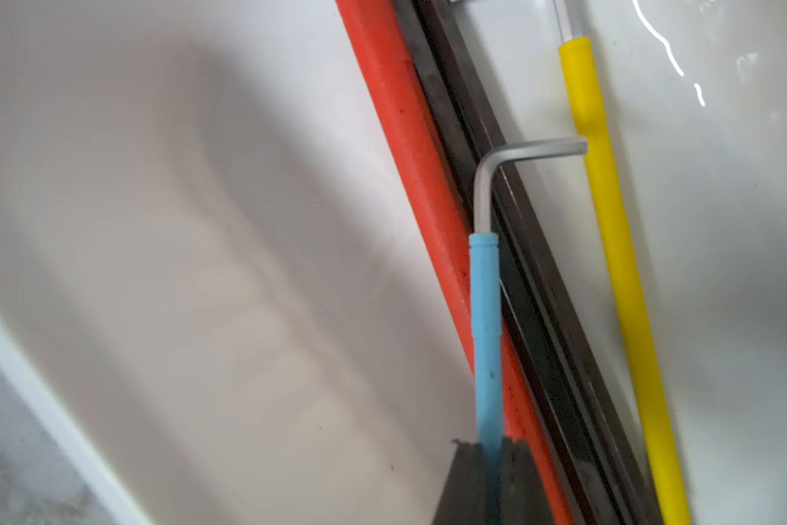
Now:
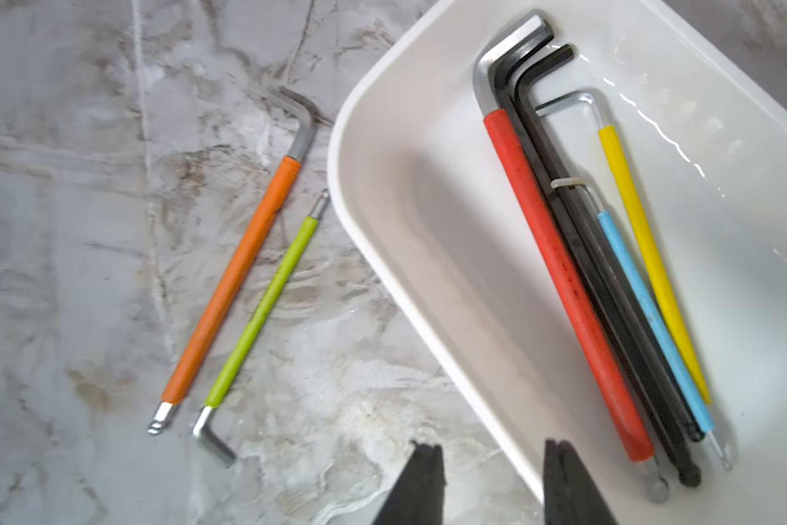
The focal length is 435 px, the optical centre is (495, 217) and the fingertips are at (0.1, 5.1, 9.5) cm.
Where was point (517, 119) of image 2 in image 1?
[407, 1]
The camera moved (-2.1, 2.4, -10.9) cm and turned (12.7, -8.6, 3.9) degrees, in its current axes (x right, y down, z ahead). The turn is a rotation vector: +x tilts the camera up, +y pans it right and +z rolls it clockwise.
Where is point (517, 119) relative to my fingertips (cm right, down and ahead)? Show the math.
Match in image 1: (407, 1)
Lens distortion: small
Without the rotation = (407, 1) rotated by (-12.7, 8.6, -3.9) degrees = (468, 117)
Shift in x = 468 - 517 = -49 px
Pixels from centre = 468 - 495 = -27 px
Depth = (focal length * move right - pixels from centre * move ahead) / shift = (435 * (-2.1) - (-27) * (-10.9)) / (-49) = (-913.5 - 294.3) / (-49) = -1207.8 / (-49) = 24.6 cm
Right of the camera: about 1.3 cm
Down from the camera: about -5.2 cm
Offset = (right, down, depth) - fingertips = (1.3, -5.2, 24.6) - (0.1, 5.1, 9.5) = (1.2, -10.3, 15.1) cm
Between the fingers? no
